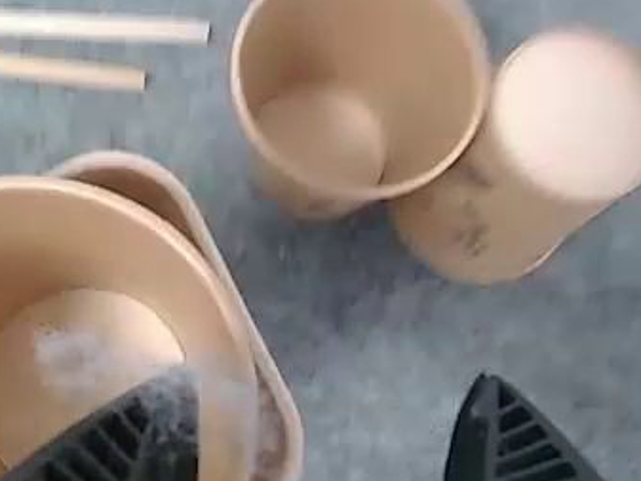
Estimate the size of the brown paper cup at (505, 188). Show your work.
Physical size: about 9.8 cm
Edge pixels: (430, 264), (637, 57)
Apparent size = sqrt((637 - 430)^2 + (264 - 57)^2) = 293 px
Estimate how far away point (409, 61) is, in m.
0.295
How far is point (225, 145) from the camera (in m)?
0.328
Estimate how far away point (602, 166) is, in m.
0.260
